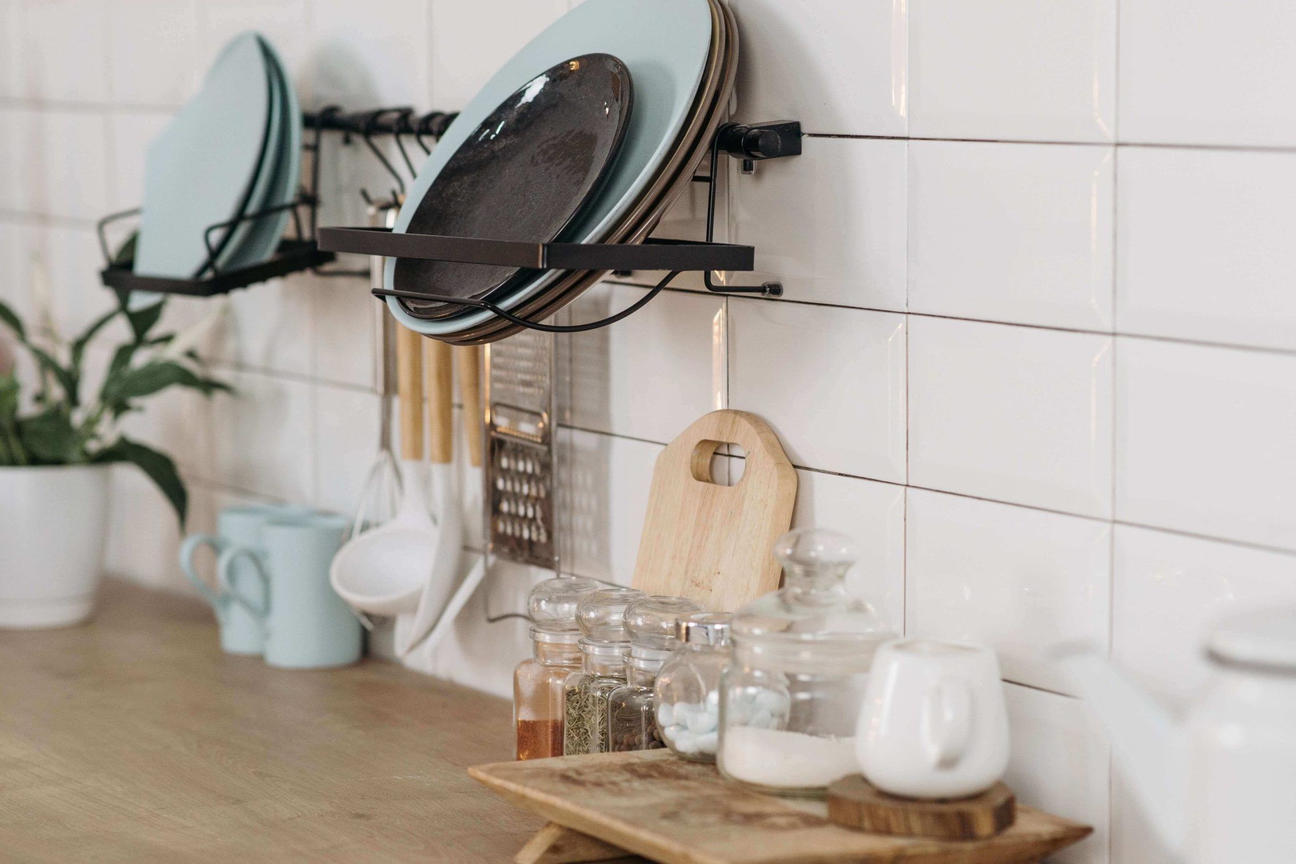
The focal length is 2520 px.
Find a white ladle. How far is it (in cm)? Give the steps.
Position in the image: (412, 532)
Opposite edges: (381, 614), (420, 337)
Apparent size = √((420 - 381)² + (614 - 337)²) = 280 px
True size ≈ 21.8 cm
Distance from the camera = focal length × true size / apparent size = 2520 × 21.8 / 280 = 196.2 cm
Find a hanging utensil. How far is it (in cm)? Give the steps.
Position in the image: (384, 383)
Opposite edges: (376, 524), (387, 202)
Apparent size = √((387 - 376)² + (524 - 202)²) = 322 px
True size ≈ 25.8 cm
Distance from the camera = focal length × true size / apparent size = 2520 × 25.8 / 322 = 201.9 cm
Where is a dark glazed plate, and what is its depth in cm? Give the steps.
Position in the image: (520, 176)
Opposite edges: (406, 309), (621, 62)
Apparent size = √((621 - 406)² + (309 - 62)²) = 327 px
True size ≈ 22.0 cm
Distance from the camera = focal length × true size / apparent size = 2520 × 22.0 / 327 = 169.5 cm
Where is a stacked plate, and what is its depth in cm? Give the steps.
Position in the image: (223, 167)
Opposite edges: (179, 276), (272, 48)
Apparent size = √((272 - 179)² + (276 - 48)²) = 246 px
True size ≈ 19.9 cm
Distance from the camera = focal length × true size / apparent size = 2520 × 19.9 / 246 = 203.9 cm
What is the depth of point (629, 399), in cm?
180.7
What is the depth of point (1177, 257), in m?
1.46
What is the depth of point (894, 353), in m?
1.60
